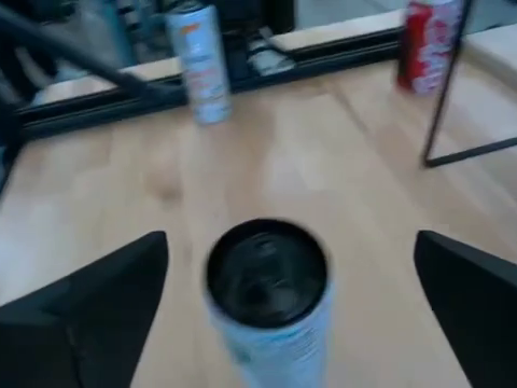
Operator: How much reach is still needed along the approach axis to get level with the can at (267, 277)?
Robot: about 0.037 metres
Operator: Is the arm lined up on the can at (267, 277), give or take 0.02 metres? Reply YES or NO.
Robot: NO
